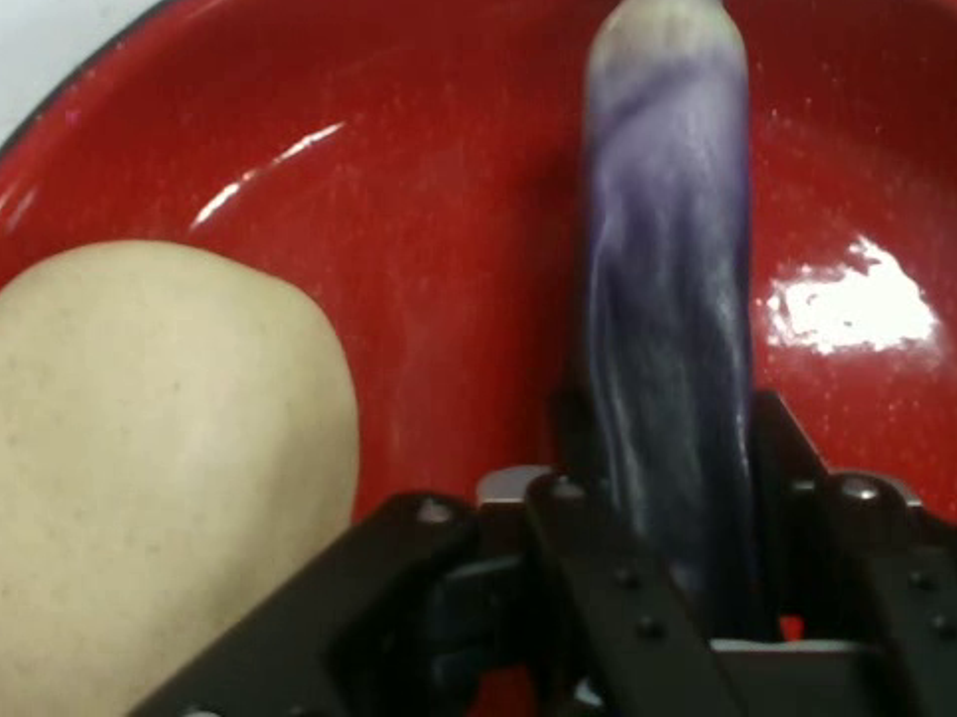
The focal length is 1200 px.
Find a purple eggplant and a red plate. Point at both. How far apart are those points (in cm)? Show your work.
Purple eggplant: at (672, 243), depth ≈ 17.4 cm
Red plate: at (425, 62), depth ≈ 25.0 cm
Gap across the image ≈ 5.4 cm
Depth gap = 25.0 − 17.4 = 7.6 cm
Distance = √(gap across the image² + depth gap²) = √(5.4² + 7.6²) = 9.3 cm
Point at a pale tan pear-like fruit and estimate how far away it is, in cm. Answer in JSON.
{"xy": [128, 459], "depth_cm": 17.0}
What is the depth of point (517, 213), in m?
0.246
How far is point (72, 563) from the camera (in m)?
0.166
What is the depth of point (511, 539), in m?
0.138
